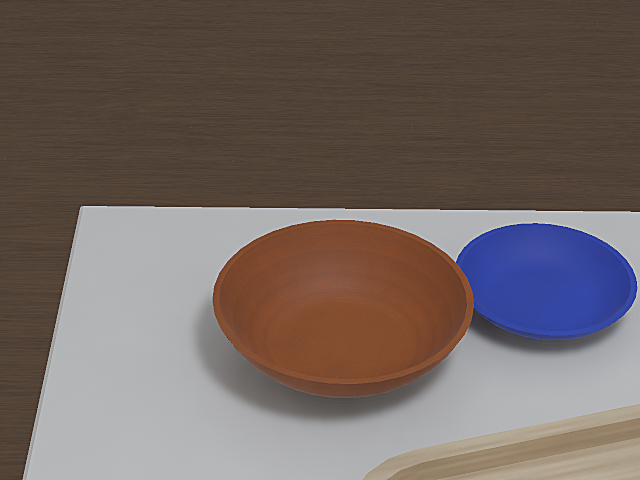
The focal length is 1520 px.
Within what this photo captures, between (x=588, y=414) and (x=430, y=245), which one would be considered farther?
(x=430, y=245)

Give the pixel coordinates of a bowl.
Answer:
[343,306]

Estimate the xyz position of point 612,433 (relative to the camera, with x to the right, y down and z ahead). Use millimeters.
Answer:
(120, 80, 624)

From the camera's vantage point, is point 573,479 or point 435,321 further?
point 435,321

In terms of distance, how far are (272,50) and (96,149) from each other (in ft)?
1.116

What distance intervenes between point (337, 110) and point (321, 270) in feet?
4.384

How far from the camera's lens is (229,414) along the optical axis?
64.2cm

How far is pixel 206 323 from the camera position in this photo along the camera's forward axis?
0.690m

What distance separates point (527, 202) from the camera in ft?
6.099

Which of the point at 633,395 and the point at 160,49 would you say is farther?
the point at 160,49

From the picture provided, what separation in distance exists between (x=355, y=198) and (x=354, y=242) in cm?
116.1

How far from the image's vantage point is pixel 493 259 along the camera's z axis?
71.7 centimetres

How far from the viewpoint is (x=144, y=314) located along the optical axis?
2.277 feet

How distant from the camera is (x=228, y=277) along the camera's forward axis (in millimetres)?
670

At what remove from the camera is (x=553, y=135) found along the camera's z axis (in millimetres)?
1982

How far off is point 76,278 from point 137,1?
5.245 ft

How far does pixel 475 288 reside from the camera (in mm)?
700

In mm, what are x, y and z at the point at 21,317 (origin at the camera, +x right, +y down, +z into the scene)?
(-328, 85, 1668)
